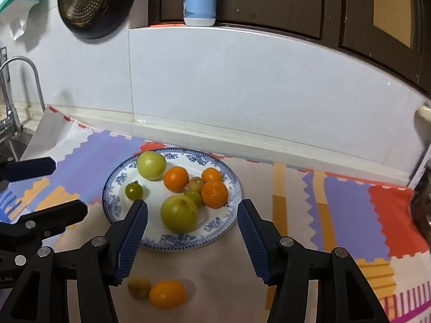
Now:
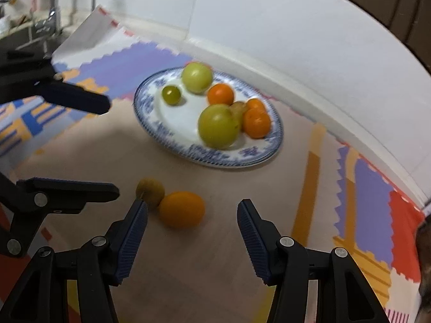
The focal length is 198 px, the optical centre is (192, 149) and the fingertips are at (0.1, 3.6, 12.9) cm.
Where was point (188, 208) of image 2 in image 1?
[170, 294]
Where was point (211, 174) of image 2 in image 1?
[184, 257]
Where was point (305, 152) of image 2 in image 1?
[269, 197]
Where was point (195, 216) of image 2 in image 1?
[178, 299]
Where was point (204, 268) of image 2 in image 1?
out of view
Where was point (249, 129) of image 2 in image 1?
[208, 203]
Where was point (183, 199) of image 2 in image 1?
[166, 287]
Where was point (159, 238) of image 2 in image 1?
[157, 318]
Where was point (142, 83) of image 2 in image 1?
[106, 183]
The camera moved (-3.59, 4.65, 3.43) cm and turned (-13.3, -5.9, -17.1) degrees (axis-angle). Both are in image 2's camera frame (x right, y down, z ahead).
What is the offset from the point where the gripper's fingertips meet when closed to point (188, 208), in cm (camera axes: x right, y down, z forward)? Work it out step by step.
In image 1: (170, 294)
Lens distortion: too large to triangulate
Depth ≈ 15.1 cm
Right of the camera = (x − centre x) × depth ÷ focal length = (188 − 192) × 15.1 ÷ 198 = -0.3 cm
Down from the camera = (y − centre y) × depth ÷ focal length = (208 − 149) × 15.1 ÷ 198 = 4.5 cm
Offset = (right, down, depth) − fingertips = (-0.3, 4.5, 15.1) − (0.1, 3.6, 12.9) = (-0.4, 0.9, 2.2) cm
If I closed now, would that point be between the fingertips? no
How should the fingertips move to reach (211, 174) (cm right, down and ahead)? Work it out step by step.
In image 1: (184, 257)
Lens distortion: too large to triangulate
Depth ≈ 21.0 cm
Right of the camera = (x − centre x) × depth ÷ focal length = (211 − 192) × 21.0 ÷ 198 = 2.0 cm
Down from the camera = (y − centre y) × depth ÷ focal length = (174 − 149) × 21.0 ÷ 198 = 2.7 cm
Offset = (right, down, depth) − fingertips = (2.0, 2.7, 21.0) − (0.1, 3.6, 12.9) = (1.9, -0.9, 8.1) cm
If I closed now, would that point be between the fingertips? no
